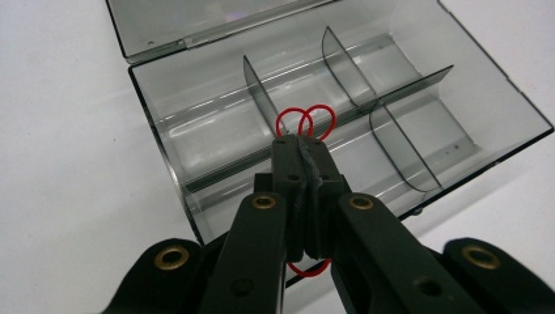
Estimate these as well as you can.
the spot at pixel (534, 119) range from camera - 150 millimetres
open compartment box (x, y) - (196, 131)
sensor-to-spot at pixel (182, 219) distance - 158 millimetres
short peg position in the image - No short peg in this image
